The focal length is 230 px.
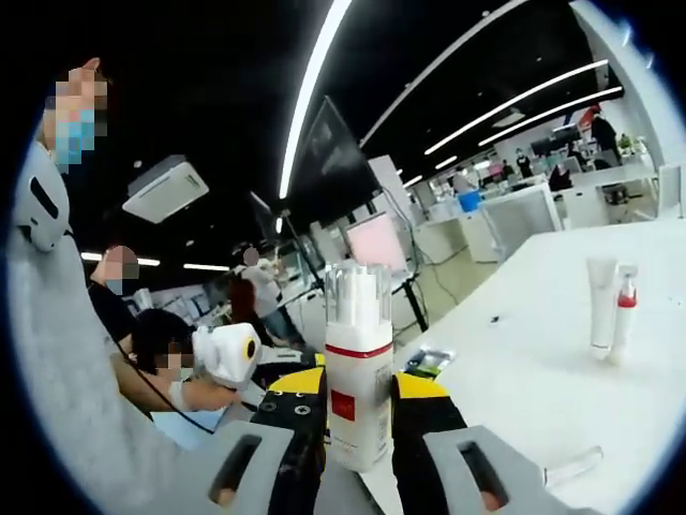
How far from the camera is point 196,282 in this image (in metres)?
4.284

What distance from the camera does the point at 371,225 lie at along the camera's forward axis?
2.780ft

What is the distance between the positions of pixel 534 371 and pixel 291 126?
9.262 feet

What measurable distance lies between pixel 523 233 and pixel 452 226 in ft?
9.143

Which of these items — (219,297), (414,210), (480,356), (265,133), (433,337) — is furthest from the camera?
(219,297)

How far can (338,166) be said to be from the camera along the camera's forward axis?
697mm

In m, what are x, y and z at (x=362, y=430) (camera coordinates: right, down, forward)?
(0.003, 0.080, 0.092)

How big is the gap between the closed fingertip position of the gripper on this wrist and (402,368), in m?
0.440

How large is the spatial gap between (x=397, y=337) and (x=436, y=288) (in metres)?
1.125

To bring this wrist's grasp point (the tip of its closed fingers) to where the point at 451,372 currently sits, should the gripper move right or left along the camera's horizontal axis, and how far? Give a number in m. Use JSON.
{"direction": "right", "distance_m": 0.188}

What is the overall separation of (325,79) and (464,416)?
2.874m

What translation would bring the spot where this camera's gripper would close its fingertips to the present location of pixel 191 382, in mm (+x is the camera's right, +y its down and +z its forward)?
(-238, 98, 91)

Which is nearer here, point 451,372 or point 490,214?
point 451,372

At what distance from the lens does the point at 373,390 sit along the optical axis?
94 mm

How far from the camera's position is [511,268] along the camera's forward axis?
711mm

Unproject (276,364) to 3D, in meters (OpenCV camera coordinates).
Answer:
(-0.109, 0.126, 0.271)

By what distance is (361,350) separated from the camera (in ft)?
0.307

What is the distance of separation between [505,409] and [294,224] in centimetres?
157.6

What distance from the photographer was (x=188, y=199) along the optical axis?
83.81 inches

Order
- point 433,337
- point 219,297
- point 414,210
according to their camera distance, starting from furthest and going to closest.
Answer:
point 219,297 → point 414,210 → point 433,337

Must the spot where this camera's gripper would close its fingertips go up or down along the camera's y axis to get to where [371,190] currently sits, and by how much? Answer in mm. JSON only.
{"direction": "up", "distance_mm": 279}

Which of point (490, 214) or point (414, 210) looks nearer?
point (490, 214)

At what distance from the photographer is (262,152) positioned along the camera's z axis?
2.659 metres

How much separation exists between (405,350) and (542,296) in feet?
1.364

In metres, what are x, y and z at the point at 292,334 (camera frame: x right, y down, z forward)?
(-0.602, 0.593, 1.974)

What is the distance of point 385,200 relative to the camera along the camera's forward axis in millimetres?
4634

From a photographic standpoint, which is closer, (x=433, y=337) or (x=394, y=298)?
(x=433, y=337)
